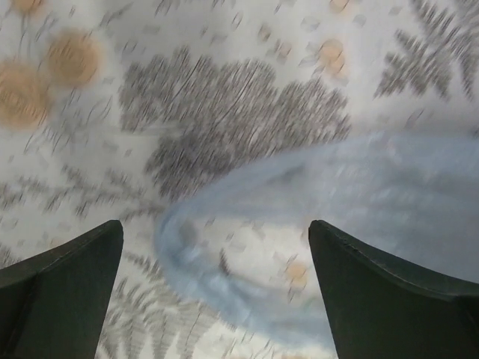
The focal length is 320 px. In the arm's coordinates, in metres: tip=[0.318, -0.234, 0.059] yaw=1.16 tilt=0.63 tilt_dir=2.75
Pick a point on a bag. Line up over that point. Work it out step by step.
Bag: pixel (431, 196)
Where the gripper would land: (219, 195)
Offset right in the picture ≈ 0.126 m
Offset up in the picture ≈ 0.000 m
Picture right, in the arm's axes = (cos(yaw), sin(yaw)) = (cos(1.16), sin(1.16)) = (0.399, 0.917)
Picture up, in the arm's axes = (-sin(yaw), cos(yaw)) = (-0.917, 0.399)
Move = offset right · picture right + offset up · picture up = 0.126 · (0.399, 0.917) + 0.000 · (-0.917, 0.399) = (0.050, 0.116) m
Goal = tip + move = (0.318, -0.234) + (0.050, 0.116) = (0.368, -0.118) m
Length of the move = √(0.050² + 0.116²) = 0.126 m
Lined up already (within 0.02 m)? 0.126 ≥ 0.02, so no
